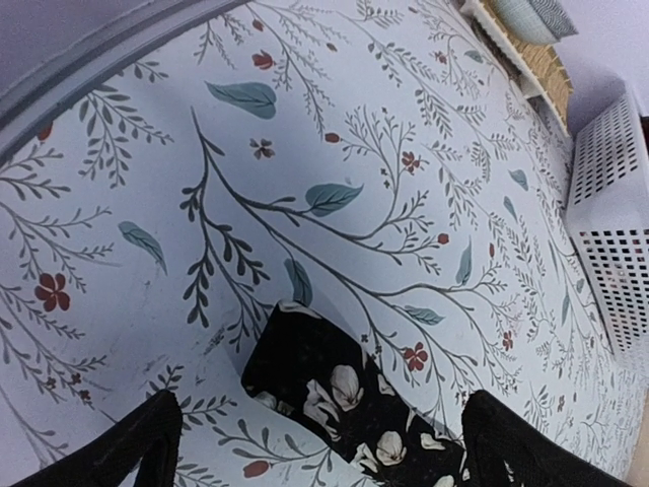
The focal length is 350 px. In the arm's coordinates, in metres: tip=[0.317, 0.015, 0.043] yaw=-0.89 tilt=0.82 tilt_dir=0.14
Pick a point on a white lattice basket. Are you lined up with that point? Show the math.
White lattice basket: at (606, 213)
Where the gripper would land if it went straight down: (282, 394)
Error right in the image ≈ 0.273 m
Error up in the image ≈ 0.103 m
Image right, in the arm's axes = (cos(yaw), sin(yaw)) = (cos(-0.89), sin(-0.89)) = (0.629, -0.777)
Image up, in the arm's axes = (-sin(yaw), cos(yaw)) = (0.777, 0.629)
Move = error right × image right + error up × image up = 0.273 × (0.629, -0.777) + 0.103 × (0.777, 0.629) = (0.252, -0.147) m
Goal = tip + move = (0.317, 0.015) + (0.252, -0.147) = (0.569, -0.132) m
Length of the move = √(0.252² + (-0.147)²) = 0.292 m
Lined up (within 0.02 m)? 0.292 ≥ 0.02, so no
